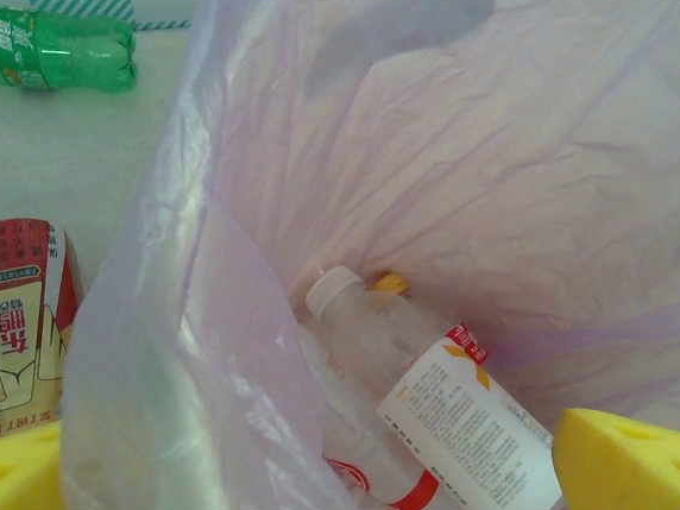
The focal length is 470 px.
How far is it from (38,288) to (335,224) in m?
0.185

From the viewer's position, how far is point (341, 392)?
0.305 metres

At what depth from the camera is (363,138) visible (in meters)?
0.222

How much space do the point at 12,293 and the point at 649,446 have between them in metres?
0.316

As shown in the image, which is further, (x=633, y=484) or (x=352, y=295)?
(x=352, y=295)

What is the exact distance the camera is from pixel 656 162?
218mm

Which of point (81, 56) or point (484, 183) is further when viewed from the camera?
point (81, 56)

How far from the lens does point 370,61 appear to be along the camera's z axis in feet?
0.589

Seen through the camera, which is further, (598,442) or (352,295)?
(352,295)

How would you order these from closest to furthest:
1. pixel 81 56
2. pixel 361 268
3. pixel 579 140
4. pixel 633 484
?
1. pixel 633 484
2. pixel 579 140
3. pixel 361 268
4. pixel 81 56

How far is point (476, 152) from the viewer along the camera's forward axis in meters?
0.249

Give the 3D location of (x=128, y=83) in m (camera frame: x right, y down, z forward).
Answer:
(-0.190, -0.154, 0.418)

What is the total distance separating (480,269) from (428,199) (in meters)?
0.085

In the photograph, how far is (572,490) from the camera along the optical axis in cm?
8.7

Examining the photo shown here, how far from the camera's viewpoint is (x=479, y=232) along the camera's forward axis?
308mm

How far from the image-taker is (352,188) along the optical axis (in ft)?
0.842

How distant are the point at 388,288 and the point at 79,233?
9.74 inches

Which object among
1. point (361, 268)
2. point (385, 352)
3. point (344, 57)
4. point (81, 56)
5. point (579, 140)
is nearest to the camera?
point (344, 57)

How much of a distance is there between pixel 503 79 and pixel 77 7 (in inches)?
17.14

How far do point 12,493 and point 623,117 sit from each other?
247 mm

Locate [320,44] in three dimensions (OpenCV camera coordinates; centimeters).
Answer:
(-0.7, -7.1, 15.8)

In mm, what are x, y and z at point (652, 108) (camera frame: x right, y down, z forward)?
(135, -63, 202)

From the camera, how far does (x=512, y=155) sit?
247 millimetres
